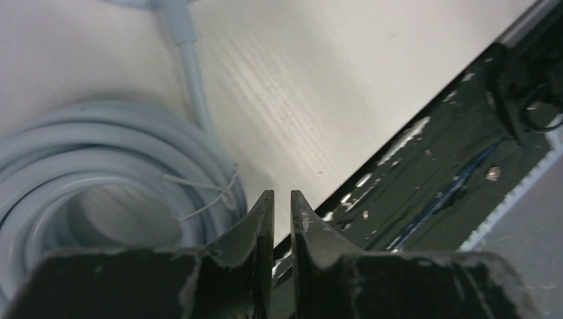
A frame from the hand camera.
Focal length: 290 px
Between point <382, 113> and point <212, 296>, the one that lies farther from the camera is point <382, 113>.
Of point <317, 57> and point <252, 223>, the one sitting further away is point <317, 57>.
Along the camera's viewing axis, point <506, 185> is 23.0 cm out.
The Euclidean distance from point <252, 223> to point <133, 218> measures 8.1 cm.
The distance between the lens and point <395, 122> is 18.4 cm.
